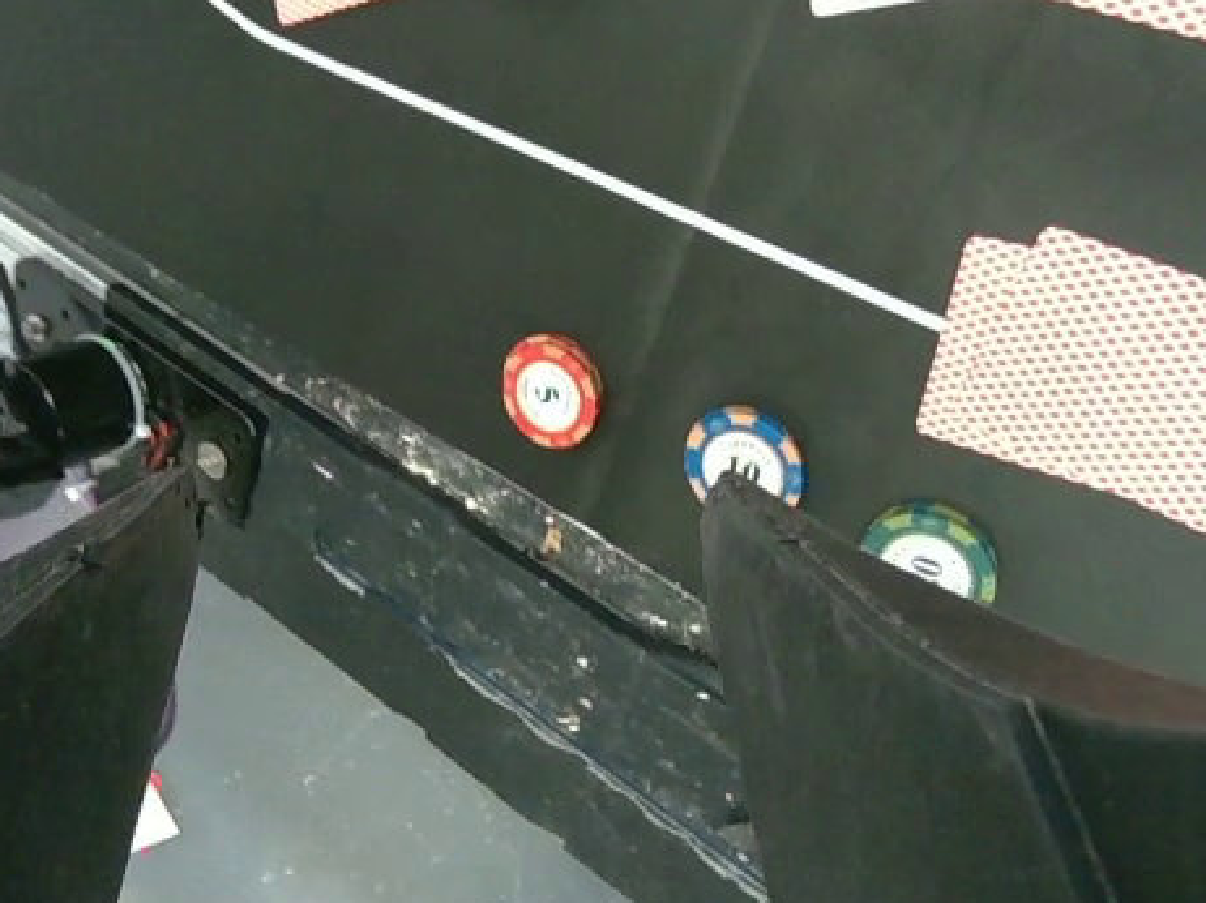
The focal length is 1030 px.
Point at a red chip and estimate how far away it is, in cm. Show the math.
Pixel: (549, 384)
Edges: (553, 335), (553, 447)
Size in the image = 447 - 335 = 112 px
Physical size ≈ 4.3 cm
Depth = focal length · physical size / size in the image = 1030 · 4.3 / 112 = 39.5 cm
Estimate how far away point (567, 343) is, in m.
0.379
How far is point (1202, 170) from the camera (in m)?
0.255
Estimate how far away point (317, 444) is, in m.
0.488
